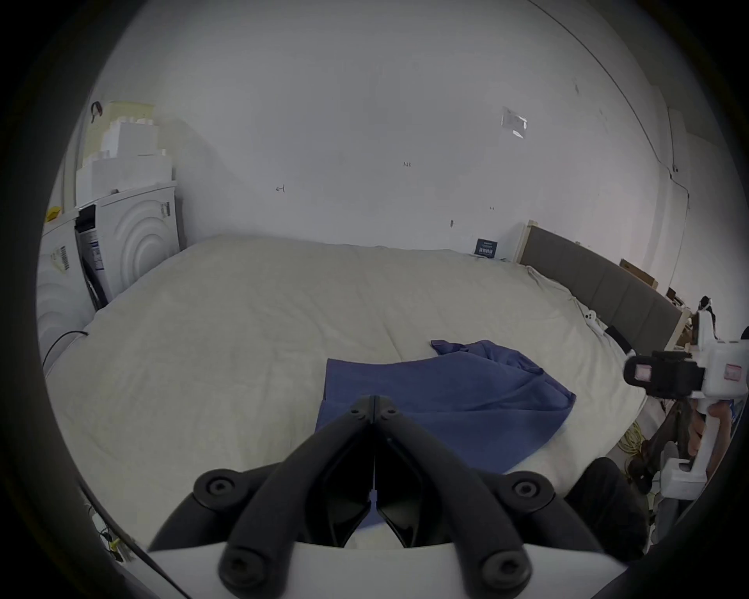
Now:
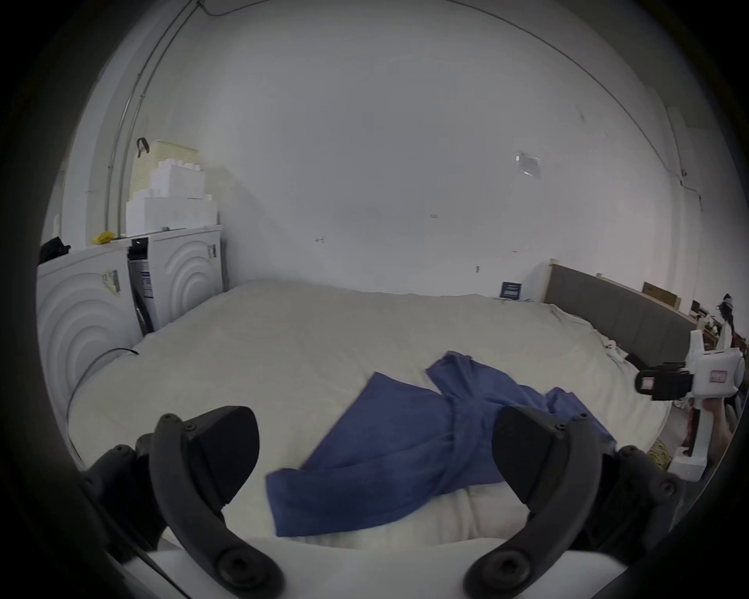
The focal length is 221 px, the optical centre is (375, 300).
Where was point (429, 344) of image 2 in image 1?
[398, 302]
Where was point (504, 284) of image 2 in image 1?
[480, 242]
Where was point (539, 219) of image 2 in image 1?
[521, 179]
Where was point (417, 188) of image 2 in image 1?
[391, 134]
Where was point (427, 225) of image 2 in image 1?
[400, 174]
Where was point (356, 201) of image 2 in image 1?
[322, 147]
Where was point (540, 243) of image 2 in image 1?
[520, 203]
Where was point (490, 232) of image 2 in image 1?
[468, 186]
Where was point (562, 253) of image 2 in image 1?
[541, 216]
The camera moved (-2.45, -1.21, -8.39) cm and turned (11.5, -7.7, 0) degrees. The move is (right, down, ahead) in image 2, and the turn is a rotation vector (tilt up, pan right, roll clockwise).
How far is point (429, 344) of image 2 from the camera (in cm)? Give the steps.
Match in image 1: (398, 302)
Lens distortion: small
Without the rotation = (398, 302) rotated by (-11.5, 7.7, 0) degrees = (430, 348)
Disparity in y = 348 - 344 = 4 px, too small to triangulate
Depth by eye ≈ 68.9 cm
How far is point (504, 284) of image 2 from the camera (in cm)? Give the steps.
Match in image 1: (480, 242)
Lens distortion: too large to triangulate
Depth by eye ≈ 136.3 cm
